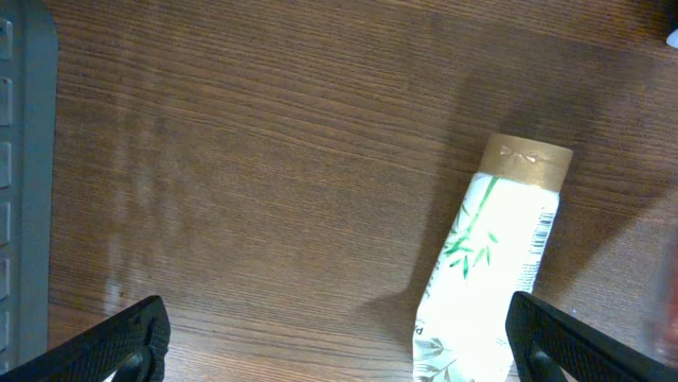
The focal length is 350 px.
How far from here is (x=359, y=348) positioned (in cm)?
27.0

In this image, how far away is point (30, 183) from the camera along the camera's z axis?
237 mm

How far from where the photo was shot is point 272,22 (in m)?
0.23

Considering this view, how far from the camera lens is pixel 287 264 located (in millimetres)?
261

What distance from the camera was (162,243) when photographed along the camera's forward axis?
0.26 meters

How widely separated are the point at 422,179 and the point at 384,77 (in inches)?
3.00

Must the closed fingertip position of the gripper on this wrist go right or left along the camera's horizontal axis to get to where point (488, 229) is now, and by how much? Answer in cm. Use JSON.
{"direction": "right", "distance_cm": 9.2}

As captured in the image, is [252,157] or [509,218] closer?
[509,218]

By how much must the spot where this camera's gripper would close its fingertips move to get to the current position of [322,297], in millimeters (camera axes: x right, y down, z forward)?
(-13, 47, 169)

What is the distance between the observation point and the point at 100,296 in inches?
10.68

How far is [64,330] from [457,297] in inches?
12.17

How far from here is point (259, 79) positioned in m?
0.24

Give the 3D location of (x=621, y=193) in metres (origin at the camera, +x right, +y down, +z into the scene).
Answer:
(0.201, 0.001, 0.243)

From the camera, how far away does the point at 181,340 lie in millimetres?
275

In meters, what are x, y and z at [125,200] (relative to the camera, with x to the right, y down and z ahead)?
(-0.162, 0.006, 0.258)

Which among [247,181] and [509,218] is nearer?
[509,218]

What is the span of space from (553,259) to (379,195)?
0.14 meters

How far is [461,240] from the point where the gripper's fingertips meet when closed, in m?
0.15

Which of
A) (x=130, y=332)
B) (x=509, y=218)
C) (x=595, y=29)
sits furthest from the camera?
(x=595, y=29)

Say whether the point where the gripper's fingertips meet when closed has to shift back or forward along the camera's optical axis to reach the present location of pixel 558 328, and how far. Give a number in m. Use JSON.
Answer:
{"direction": "back", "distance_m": 0.020}

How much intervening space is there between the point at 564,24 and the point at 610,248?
162 millimetres

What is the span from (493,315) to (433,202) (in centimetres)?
8.3

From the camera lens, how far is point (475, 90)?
9.30 inches

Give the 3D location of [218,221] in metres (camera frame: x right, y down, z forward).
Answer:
(-0.091, 0.022, 0.258)

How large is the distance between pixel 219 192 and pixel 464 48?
0.20 meters

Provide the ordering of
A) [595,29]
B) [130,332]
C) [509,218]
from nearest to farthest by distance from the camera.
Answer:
1. [130,332]
2. [509,218]
3. [595,29]

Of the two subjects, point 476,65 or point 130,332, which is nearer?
point 130,332
